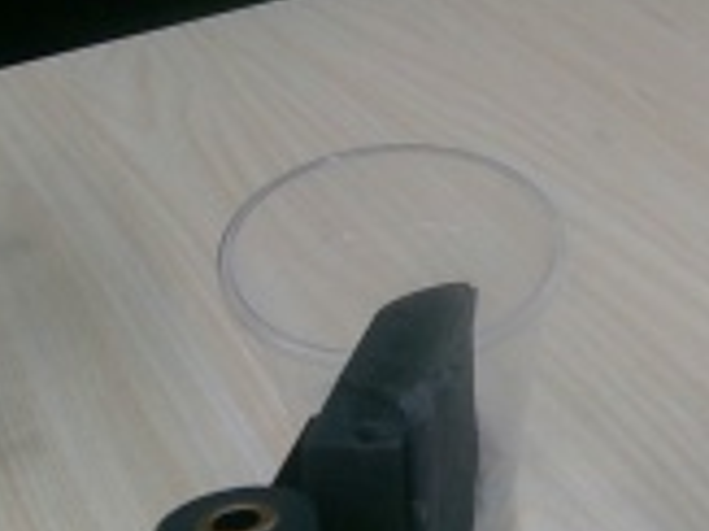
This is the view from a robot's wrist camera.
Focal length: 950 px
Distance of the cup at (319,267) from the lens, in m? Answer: 0.227 meters
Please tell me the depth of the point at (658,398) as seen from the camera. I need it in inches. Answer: 10.9 inches
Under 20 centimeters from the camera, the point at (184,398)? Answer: nope
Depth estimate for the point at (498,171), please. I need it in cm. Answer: 21.5 centimeters
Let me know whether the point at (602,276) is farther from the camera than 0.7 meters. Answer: nope
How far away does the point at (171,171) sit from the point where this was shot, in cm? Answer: 39.5 centimeters
